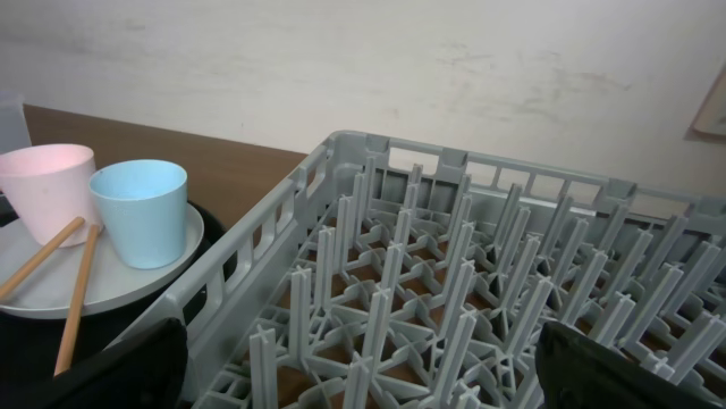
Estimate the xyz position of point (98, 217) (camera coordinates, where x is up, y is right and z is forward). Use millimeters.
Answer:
(-14, -257, 358)

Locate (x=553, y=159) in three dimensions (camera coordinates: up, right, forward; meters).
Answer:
(0.070, 0.309, 0.587)

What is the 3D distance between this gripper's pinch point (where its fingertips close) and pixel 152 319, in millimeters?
141

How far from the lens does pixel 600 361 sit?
71mm

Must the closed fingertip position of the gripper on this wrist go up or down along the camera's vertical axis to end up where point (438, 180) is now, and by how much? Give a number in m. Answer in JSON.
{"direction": "up", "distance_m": 0.064}

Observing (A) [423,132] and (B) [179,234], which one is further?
(A) [423,132]

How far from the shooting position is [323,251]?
0.944ft

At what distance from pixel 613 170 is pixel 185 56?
0.72 meters

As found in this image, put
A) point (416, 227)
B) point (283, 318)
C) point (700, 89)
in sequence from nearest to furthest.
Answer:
point (283, 318), point (416, 227), point (700, 89)

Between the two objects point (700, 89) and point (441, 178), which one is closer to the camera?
point (441, 178)

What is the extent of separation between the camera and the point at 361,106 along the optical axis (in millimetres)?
601

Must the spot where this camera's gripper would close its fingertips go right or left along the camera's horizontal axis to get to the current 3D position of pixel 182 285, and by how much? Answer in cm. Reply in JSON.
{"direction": "left", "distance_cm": 9.8}

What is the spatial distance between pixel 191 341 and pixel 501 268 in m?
0.30

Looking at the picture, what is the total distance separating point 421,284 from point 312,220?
0.13 metres

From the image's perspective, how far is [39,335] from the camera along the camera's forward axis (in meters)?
0.28

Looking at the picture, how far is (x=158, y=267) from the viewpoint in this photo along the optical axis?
0.35 m

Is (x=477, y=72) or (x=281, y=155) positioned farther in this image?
(x=281, y=155)

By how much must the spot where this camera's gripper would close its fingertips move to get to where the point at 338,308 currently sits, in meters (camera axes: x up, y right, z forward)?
(-0.053, -0.018, 0.215)

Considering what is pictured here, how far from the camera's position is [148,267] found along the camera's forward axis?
0.34 meters

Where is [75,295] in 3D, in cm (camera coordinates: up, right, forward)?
(-7.0, -21.6, 27.7)

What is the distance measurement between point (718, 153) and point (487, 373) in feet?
1.84

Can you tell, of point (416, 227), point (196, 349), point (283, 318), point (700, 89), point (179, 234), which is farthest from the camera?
point (700, 89)

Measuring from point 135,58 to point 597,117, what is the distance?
76.2 cm

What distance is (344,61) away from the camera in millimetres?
575

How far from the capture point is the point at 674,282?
260 millimetres

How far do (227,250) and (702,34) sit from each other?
2.116ft

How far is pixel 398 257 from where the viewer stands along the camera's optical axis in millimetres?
325
